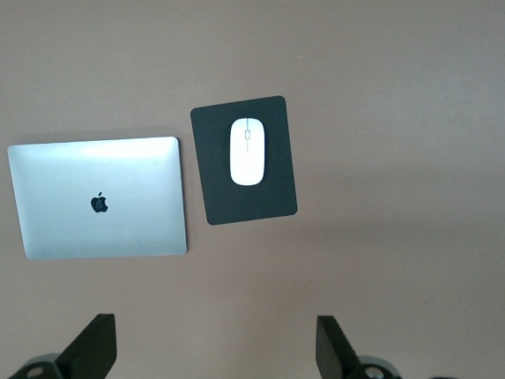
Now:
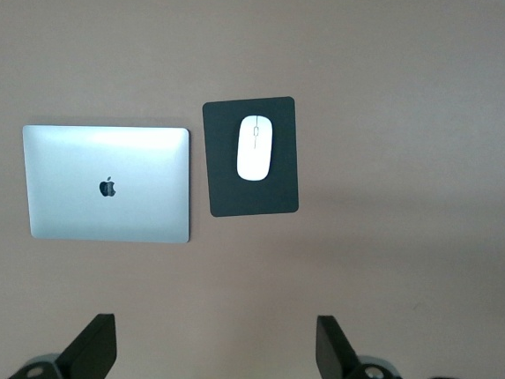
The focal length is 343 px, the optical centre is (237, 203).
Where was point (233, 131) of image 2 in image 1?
[224, 136]
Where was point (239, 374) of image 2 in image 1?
out of view
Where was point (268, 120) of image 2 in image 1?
[259, 122]
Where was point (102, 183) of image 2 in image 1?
[94, 199]
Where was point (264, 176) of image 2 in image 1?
[260, 180]
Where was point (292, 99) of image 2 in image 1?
[282, 98]
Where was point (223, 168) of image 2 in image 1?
[216, 175]
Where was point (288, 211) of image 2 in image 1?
[287, 214]
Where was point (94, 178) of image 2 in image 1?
[85, 195]
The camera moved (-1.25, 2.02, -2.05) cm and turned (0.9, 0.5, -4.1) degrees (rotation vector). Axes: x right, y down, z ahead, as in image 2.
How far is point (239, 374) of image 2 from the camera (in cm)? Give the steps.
Same point in image 1: out of view, so can't triangulate
Estimated depth ≈ 69.7 cm
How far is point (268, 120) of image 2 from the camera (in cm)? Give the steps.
Same point in image 1: (259, 122)
Lens distortion: small
Corrected for the turn = (259, 122) rotated by (-0.9, -0.5, 4.1) degrees = (261, 129)
Disparity in y = 129 - 120 = 9 px, too small to triangulate
Estimated depth ≈ 59.2 cm
